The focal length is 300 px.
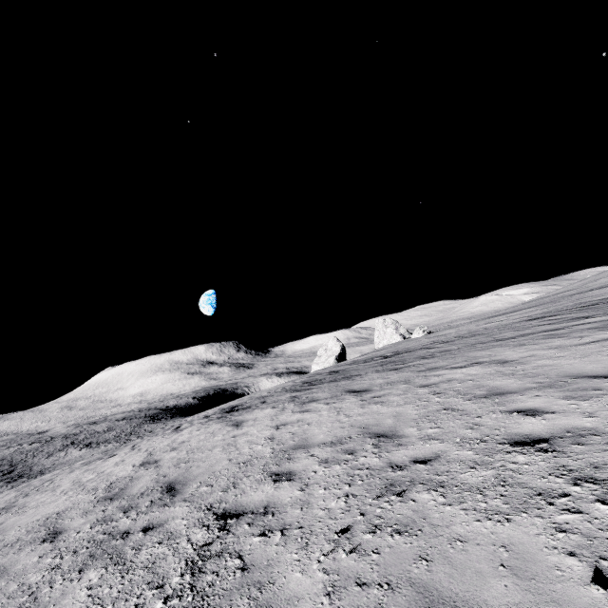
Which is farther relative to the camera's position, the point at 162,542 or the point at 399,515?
the point at 162,542

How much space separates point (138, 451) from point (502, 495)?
38.6 ft

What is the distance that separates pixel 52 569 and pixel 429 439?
5.66 meters

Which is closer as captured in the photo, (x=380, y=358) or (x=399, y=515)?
(x=399, y=515)

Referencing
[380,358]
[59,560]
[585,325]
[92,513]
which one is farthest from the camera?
[380,358]

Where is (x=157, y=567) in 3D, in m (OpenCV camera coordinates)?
(-1.67, 3.01, 3.47)

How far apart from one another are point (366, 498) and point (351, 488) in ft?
1.17

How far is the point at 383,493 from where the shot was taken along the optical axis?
376 centimetres

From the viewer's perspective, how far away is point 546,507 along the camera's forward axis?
111 inches

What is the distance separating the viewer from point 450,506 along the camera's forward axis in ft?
10.4

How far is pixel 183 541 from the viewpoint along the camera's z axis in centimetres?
387

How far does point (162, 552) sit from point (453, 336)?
18.8 meters

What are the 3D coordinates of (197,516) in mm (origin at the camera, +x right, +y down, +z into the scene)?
(-1559, 3097, 4434)

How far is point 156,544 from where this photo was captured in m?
3.97

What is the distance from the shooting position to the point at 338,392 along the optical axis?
10422 millimetres

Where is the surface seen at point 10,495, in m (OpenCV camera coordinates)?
(-10.66, 6.96, 11.05)

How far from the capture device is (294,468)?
5.21 m

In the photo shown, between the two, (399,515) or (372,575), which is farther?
(399,515)

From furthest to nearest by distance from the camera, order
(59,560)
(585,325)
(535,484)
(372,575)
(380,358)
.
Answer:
(380,358), (585,325), (59,560), (535,484), (372,575)

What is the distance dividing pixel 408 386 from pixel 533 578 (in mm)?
6565

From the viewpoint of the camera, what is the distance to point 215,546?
3574 millimetres

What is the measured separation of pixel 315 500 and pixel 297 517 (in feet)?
1.21

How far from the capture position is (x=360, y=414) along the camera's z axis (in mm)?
7180
